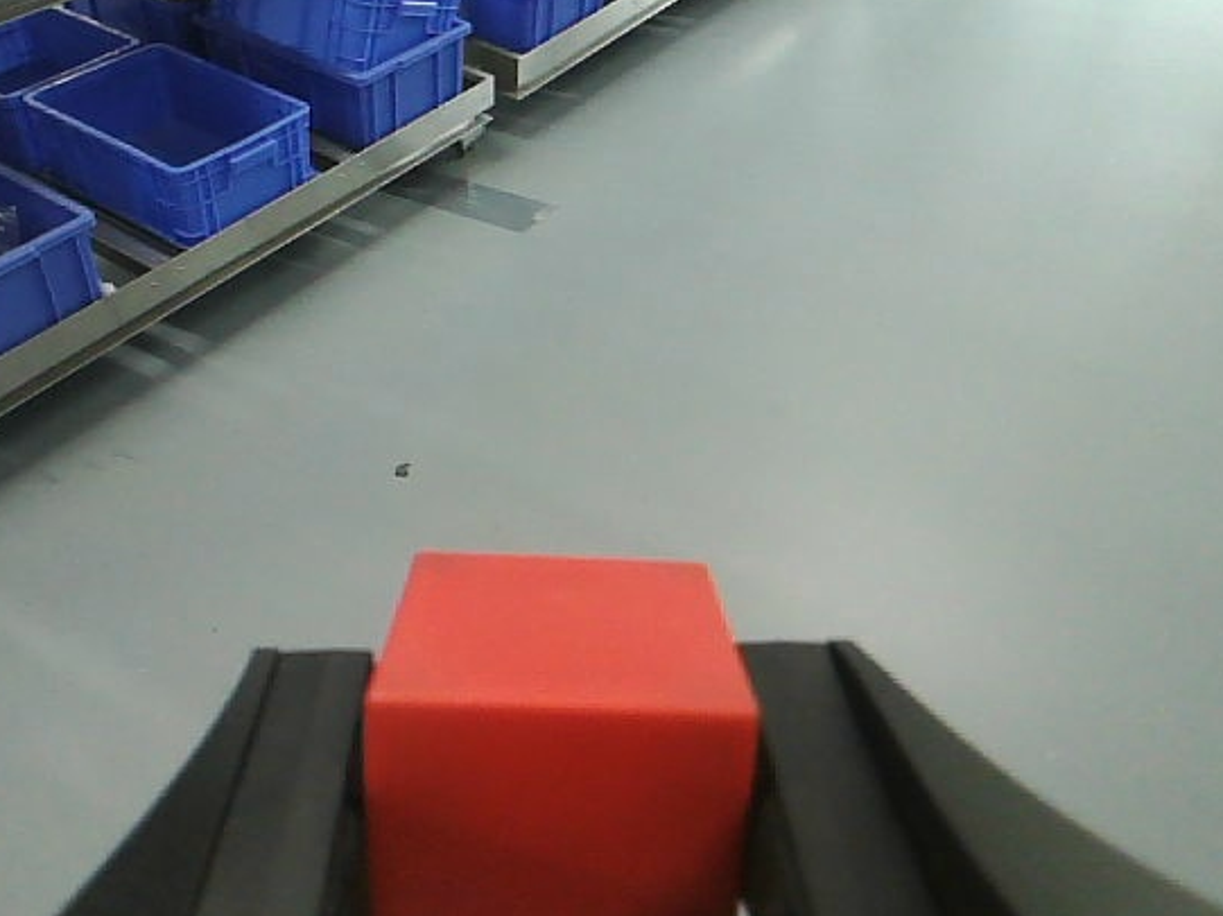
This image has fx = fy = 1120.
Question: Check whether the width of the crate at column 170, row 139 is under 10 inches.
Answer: No.

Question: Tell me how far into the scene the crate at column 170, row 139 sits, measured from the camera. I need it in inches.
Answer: Approximately 88.0 inches.

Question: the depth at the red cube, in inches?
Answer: Approximately 3.8 inches.

